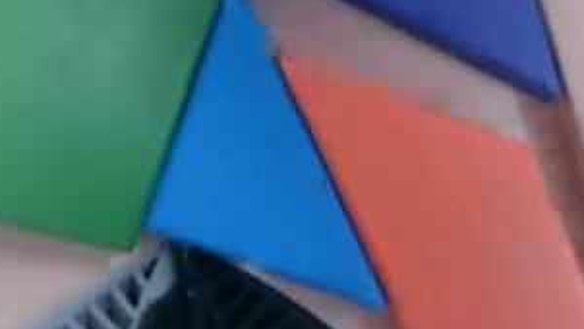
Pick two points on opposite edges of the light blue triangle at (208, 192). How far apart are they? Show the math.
Physical size ≈ 2.4 cm
Edge pixels: (145, 221), (314, 144)
Size in the image = sqrt((314 - 145)^2 + (221 - 144)^2) = 186 px
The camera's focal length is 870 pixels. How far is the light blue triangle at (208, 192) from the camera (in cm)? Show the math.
Depth = focal length * physical size / size in the image = 870 * 2.4 / 186 = 11.2 cm
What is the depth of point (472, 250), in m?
0.116
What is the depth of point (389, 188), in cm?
11.4
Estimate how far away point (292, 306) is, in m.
0.108
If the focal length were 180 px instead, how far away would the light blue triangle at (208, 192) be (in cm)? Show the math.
Depth = focal length * physical size / size in the image = 180 * 2.4 / 186 = 2.3 cm
